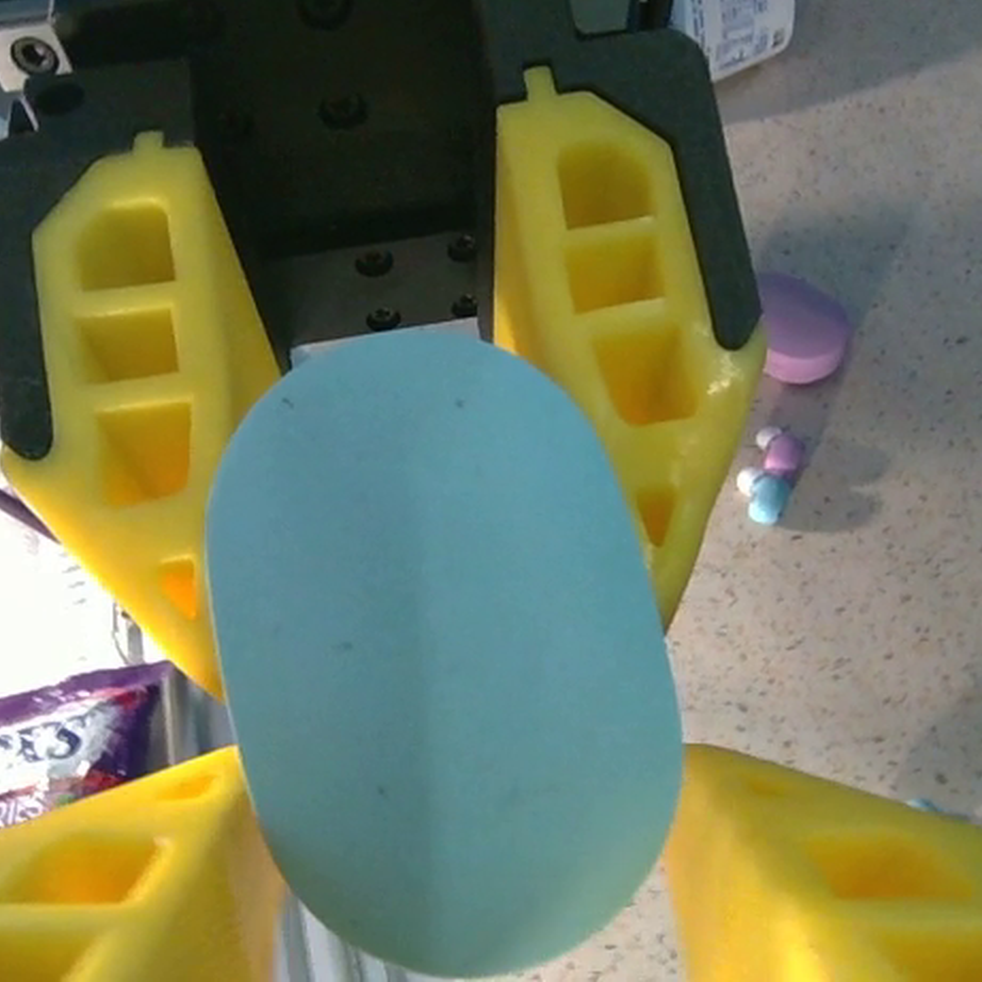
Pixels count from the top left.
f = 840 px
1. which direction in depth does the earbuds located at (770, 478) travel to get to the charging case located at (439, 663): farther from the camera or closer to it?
closer
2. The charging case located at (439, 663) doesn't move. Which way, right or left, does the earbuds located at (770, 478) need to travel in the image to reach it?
left
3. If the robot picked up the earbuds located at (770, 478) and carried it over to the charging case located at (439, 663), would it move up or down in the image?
down
